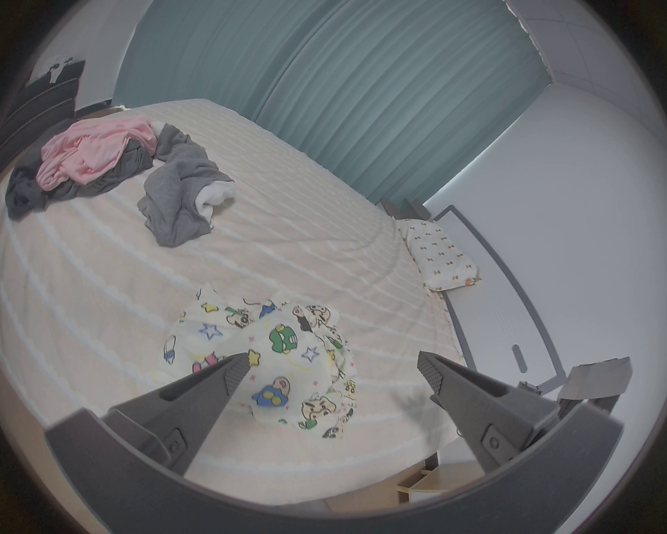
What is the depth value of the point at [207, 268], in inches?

11.1 inches.

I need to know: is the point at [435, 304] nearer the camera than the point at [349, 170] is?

Yes.

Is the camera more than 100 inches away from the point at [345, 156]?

No.

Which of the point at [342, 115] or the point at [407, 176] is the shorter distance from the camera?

The point at [342, 115].

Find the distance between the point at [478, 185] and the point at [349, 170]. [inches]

44.2 inches.

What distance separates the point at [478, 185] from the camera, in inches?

46.1 inches.

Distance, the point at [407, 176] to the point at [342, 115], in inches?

31.6 inches.

